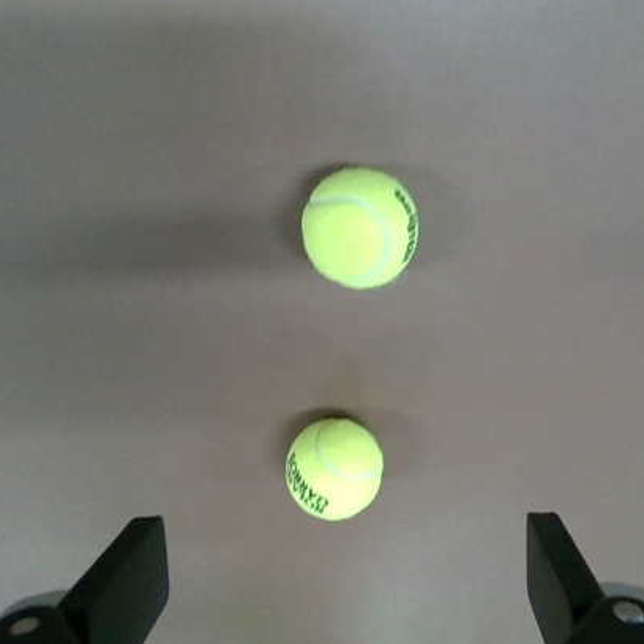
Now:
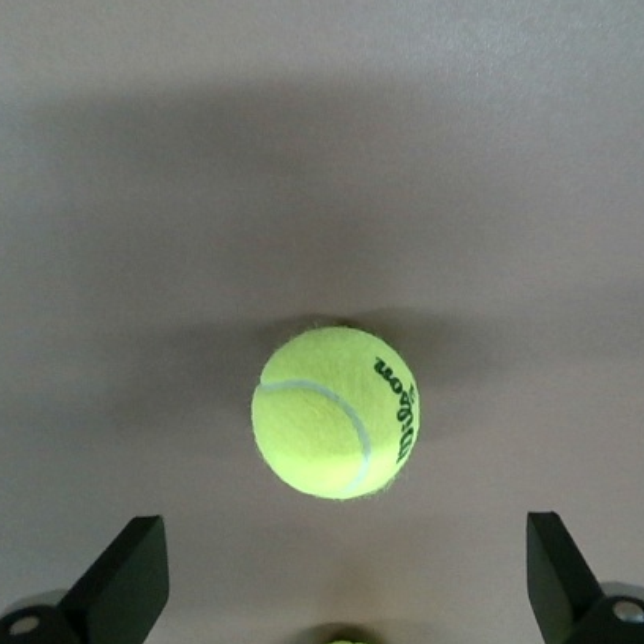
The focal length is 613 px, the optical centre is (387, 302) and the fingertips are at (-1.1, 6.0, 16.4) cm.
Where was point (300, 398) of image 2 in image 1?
[344, 207]
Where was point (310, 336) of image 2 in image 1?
[349, 170]
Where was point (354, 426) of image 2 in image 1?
[380, 229]
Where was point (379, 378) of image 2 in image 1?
[397, 201]
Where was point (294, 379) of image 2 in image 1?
[339, 196]
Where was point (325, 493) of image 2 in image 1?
[347, 280]
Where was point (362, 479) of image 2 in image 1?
[379, 269]
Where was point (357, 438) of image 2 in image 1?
[381, 237]
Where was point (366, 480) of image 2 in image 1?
[381, 271]
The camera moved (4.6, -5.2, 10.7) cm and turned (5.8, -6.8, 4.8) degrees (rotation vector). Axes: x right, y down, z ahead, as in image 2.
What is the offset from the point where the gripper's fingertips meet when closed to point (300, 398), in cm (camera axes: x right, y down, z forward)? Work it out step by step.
Same point in image 1: (344, 207)
Lens distortion: small
Without the rotation = (344, 207) rotated by (-5.8, 6.8, -4.8) degrees = (412, 271)
Disparity in y = 271 - 398 = -127 px
Pixels from centre = 271 - 302 = -31 px
Depth = (focal length * move down - pixels from centre * move ahead) / disparity = (613 * (-5.2) - (-31) * 10.7) / (-127) = (-3187.6 - (-331.7)) / (-127) = -2855.9 / (-127) = 22.5 cm
Right of the camera = (x - centre x) * depth / focal length = (300 - 387) * 22.5 / 613 = -3.2 cm
Down from the camera = (y - centre y) * depth / focal length = (398 - 302) * 22.5 / 613 = 3.5 cm
Offset = (right, down, depth) - fingertips = (-3.2, 3.5, 22.5) - (-1.1, 6.0, 16.4) = (-2.1, -2.5, 6.1) cm
If I closed now, would that point be between the fingertips? no
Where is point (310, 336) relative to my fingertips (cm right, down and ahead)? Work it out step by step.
Same point in image 1: (349, 170)
Lens distortion: small
Without the rotation = (349, 170) rotated by (-5.8, 6.8, -4.8) degrees = (414, 234)
Disparity in x = 414 - 310 = 104 px
Pixels from centre = 414 - 387 = 27 px
Depth = (focal length * move right - pixels from centre * move ahead) / disparity = (613 * 4.6 - 27 * 10.7) / 104 = (2819.8 - 288.9) / 104 = 2530.9 / 104 = 24.3 cm
Right of the camera = (x - centre x) * depth / focal length = (310 - 387) * 24.3 / 613 = -3.1 cm
Down from the camera = (y - centre y) * depth / focal length = (336 - 302) * 24.3 / 613 = 1.3 cm
Offset = (right, down, depth) - fingertips = (-3.1, 1.3, 24.3) - (-1.1, 6.0, 16.4) = (-2.0, -4.7, 7.9) cm
If I closed now, would that point be between the fingertips? no
